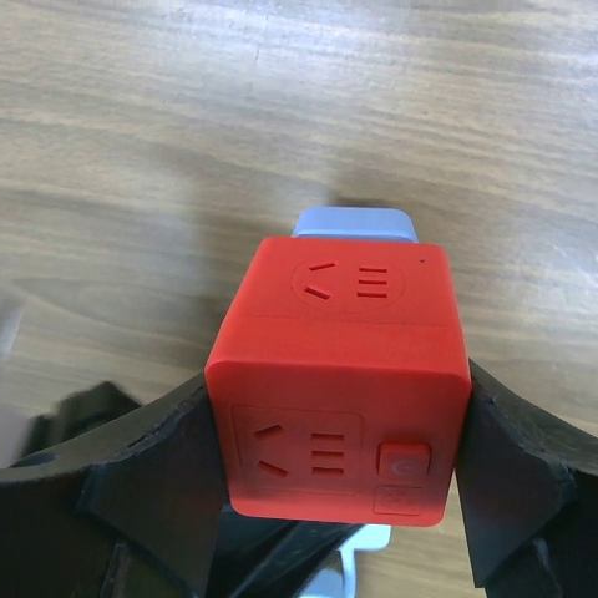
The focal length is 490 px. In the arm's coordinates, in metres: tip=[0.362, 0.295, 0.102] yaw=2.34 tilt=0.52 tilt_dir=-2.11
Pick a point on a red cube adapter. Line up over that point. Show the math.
Red cube adapter: at (338, 370)
Spot straight below the gripper: (343, 366)
Offset right in the image ~ 0.006 m
Offset up in the image ~ 0.021 m
Image right, in the arm's axes = (cos(yaw), sin(yaw)) = (cos(2.34), sin(2.34)) = (-0.696, 0.718)
Image up, in the arm's axes = (-sin(yaw), cos(yaw)) = (-0.718, -0.696)
Move = offset right * image right + offset up * image up = 0.006 * (-0.696, 0.718) + 0.021 * (-0.718, -0.696) = (-0.019, -0.010) m
Target = tip + move = (0.362, 0.295) + (-0.019, -0.010) = (0.343, 0.285) m
Length of the move = sqrt((-0.019)**2 + (-0.010)**2) = 0.021 m
Already lined up (within 0.02 m)? 0.021 >= 0.02, so no
